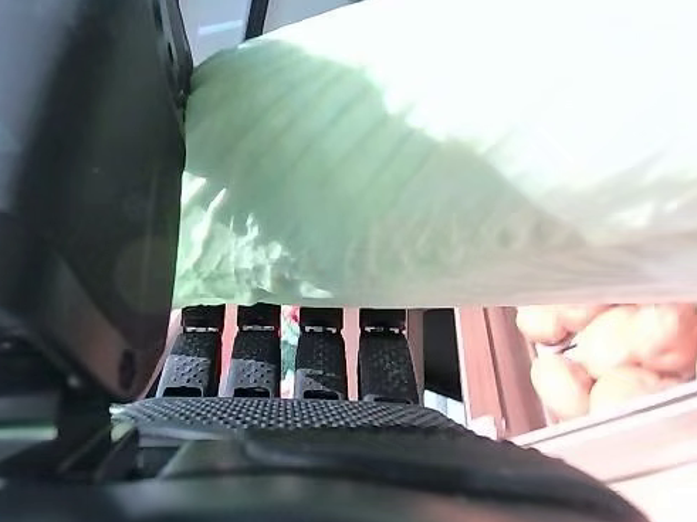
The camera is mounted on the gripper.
Pixel x=525, y=166 is at a depth of 82 millimeters.
Pixel x=500, y=168 appears at a camera distance of 83 millimeters.
The 3D distance between pixel x=586, y=165 and pixel x=525, y=166 comes to 9 millimeters.
The direct distance between pixel x=507, y=134 and pixel x=500, y=168 works out to 6 millimeters.
In this image, the depth of pixel x=507, y=134 is roughly 84 millimeters.
The depth of pixel x=586, y=165 is 80 millimeters.
